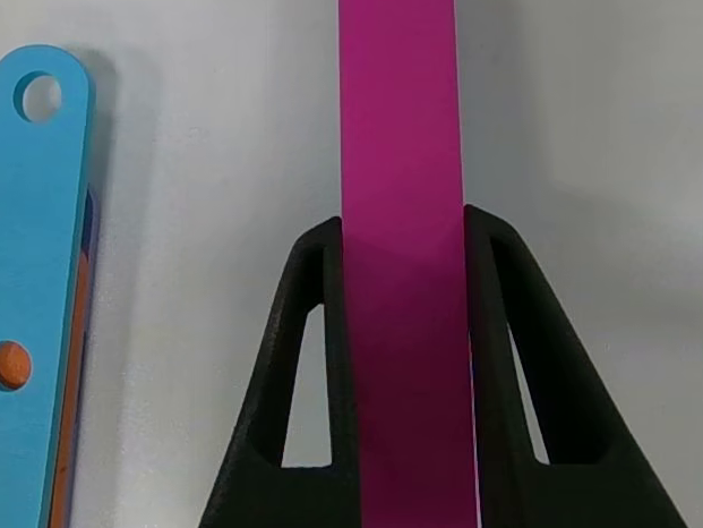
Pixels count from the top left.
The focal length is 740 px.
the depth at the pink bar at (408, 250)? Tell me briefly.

It's about 4.7 inches away.

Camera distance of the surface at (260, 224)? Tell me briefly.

About 5.6 inches.

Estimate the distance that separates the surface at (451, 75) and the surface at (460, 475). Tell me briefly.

Approximately 2.6 inches.

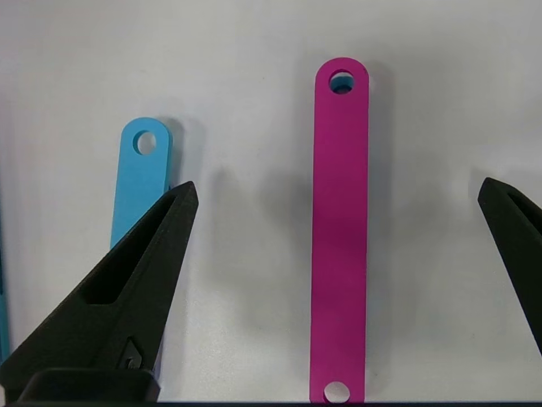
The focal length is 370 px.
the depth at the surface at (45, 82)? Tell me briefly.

It's about 6.8 inches away.

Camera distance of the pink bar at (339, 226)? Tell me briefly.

About 5.1 inches.

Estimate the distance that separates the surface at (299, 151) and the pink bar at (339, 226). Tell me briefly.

Approximately 1.4 inches.

